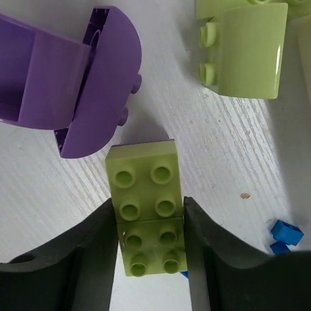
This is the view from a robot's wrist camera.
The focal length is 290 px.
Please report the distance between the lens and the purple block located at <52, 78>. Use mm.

94 millimeters.

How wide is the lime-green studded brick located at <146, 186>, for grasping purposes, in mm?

31 millimeters.

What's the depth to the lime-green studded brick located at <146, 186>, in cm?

12.4 centimeters.

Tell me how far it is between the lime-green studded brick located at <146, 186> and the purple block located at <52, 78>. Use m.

0.057 meters.

